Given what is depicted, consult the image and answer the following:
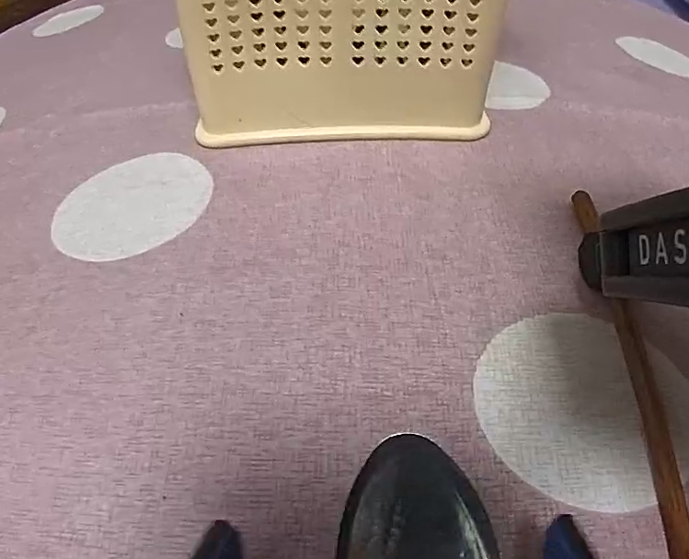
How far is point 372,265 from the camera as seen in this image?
0.188m

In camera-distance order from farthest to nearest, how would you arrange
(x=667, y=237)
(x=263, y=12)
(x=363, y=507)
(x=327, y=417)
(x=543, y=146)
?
(x=543, y=146)
(x=263, y=12)
(x=327, y=417)
(x=363, y=507)
(x=667, y=237)

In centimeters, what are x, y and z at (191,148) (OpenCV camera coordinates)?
(-6.9, -6.1, 24.6)

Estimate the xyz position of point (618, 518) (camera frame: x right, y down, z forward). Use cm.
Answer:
(7.0, 5.9, 12.2)

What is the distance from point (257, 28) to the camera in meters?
0.210

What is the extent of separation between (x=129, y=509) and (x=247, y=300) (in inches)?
2.97

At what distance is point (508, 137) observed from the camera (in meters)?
0.248

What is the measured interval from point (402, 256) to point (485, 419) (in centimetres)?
6.7

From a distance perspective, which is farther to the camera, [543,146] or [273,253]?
[543,146]

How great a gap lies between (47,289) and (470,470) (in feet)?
0.518

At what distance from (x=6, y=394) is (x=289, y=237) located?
0.362ft

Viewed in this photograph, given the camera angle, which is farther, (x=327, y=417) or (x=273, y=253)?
(x=273, y=253)

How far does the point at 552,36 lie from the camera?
0.356 m

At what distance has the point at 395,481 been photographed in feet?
0.364

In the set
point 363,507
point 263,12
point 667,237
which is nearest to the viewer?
point 667,237

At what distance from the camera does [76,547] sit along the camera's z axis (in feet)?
0.397

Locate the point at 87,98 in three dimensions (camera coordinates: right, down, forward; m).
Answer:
(-0.151, -0.111, 0.298)

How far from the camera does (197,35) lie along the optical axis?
20.8 centimetres

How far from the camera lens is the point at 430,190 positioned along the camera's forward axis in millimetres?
218

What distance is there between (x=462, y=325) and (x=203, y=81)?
0.487 feet

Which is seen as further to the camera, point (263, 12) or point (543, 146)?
point (543, 146)

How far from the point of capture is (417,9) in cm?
20.3

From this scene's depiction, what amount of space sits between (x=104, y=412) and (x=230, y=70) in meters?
0.145
